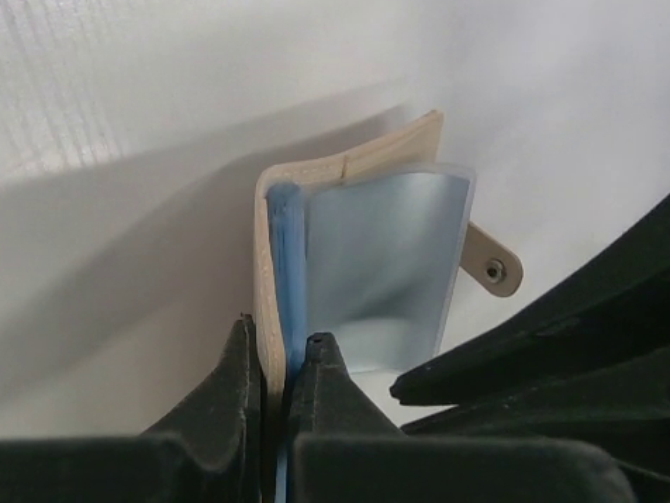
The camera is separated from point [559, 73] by 31 cm.
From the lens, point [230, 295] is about 18 cm away.
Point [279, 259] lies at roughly 13 cm from the camera.
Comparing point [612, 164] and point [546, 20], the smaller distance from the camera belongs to point [546, 20].
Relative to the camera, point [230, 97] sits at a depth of 17 cm.
